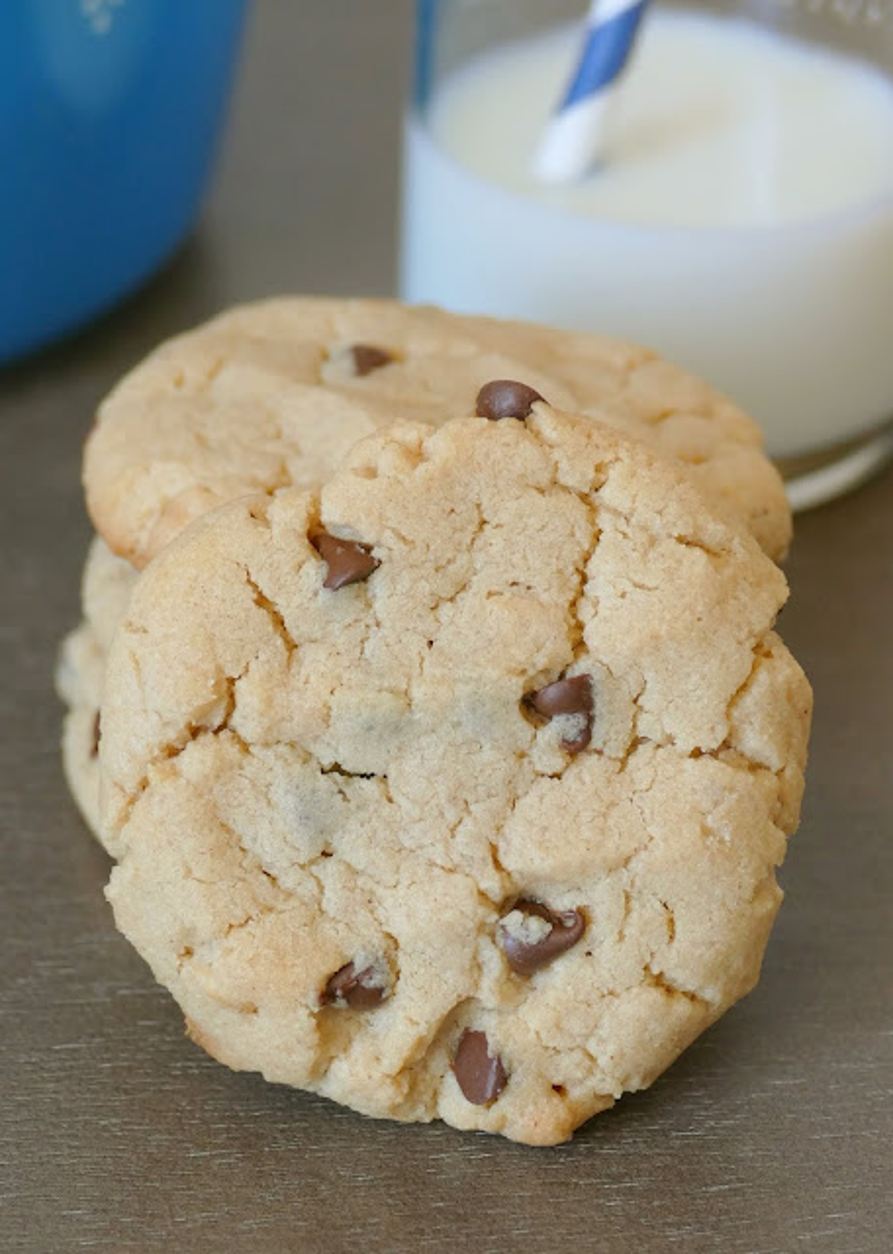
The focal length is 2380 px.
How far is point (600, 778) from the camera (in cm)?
23.7
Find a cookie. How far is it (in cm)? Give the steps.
Pixel: (459, 771)
Opposite edges: (218, 1053), (694, 488)
Apparent size = √((694 - 218)² + (1053 - 488)²) = 739 px
Physical size ≈ 7.3 cm
Distance from the camera = focal length × physical size / apparent size = 2380 × 7.3 / 739 = 23.5 cm
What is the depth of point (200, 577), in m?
0.236
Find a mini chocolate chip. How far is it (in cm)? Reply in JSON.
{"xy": [545, 943], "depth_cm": 23.4}
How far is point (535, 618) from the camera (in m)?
0.236
